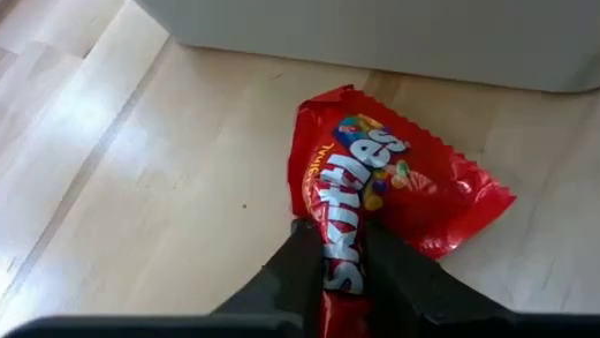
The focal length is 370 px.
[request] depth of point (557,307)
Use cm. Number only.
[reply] 8.5
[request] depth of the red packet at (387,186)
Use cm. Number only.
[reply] 9.5
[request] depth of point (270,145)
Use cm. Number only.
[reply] 11.8
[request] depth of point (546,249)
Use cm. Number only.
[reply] 8.9
